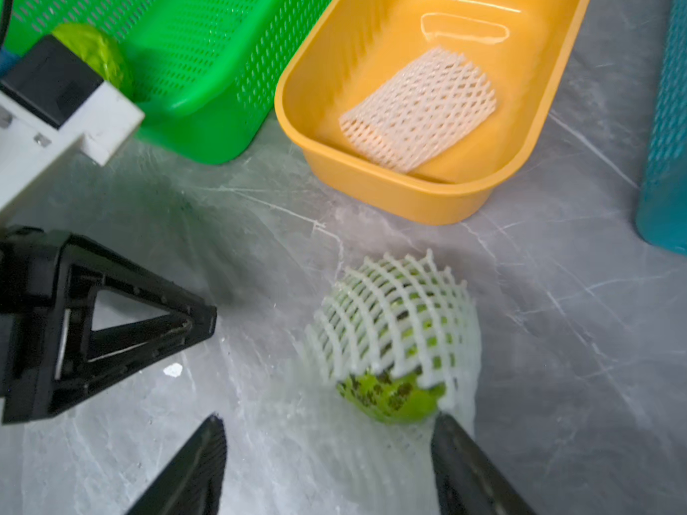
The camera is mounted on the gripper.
I'm trying to aim at the yellow tub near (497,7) — tell me the sideways and up/down shift.
Right 6.2 inches, up 5.1 inches
Which way is the green perforated basket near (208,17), left or right of the gripper jaws?
Left
Along the approach vector, what's the offset from the TCP to the yellow tub?
Approx. 11.6 inches
how much further forward from the fingertips to the green perforated basket
Approx. 14.8 inches
